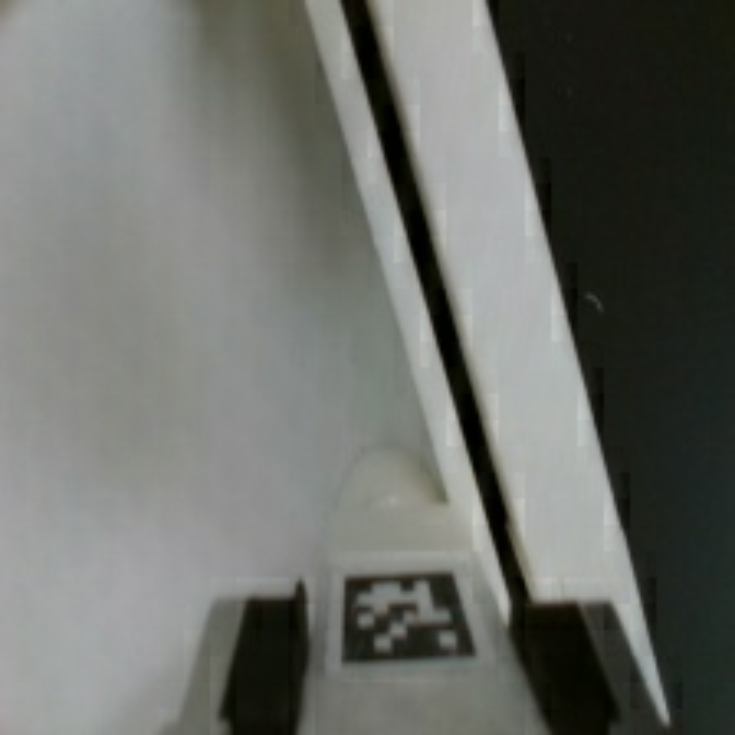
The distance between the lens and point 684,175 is 13.8 centimeters.
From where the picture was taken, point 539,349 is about 11.5 centimeters away.
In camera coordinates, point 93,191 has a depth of 14.1 centimeters.
